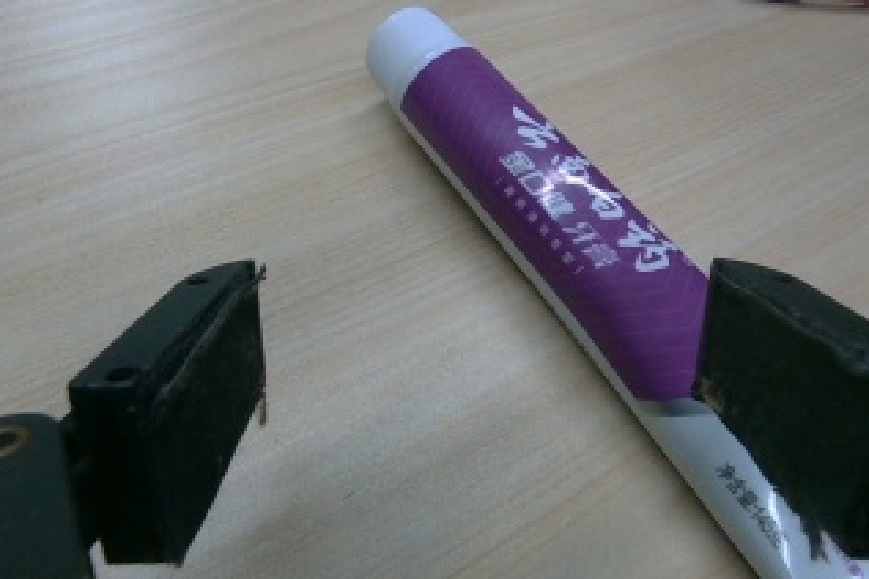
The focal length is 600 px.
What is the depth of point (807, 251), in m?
0.175
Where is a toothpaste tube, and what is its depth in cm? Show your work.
Location: (615, 278)
Endpoints: (589, 352), (693, 266)
Span in pixels = √((693 - 589)² + (352 - 266)²) = 135 px
True span ≈ 3.1 cm
Distance = focal length · true span / span in pixels = 600 · 3.1 / 135 = 13.8 cm
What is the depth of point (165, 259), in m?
0.149
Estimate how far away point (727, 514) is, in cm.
12.1
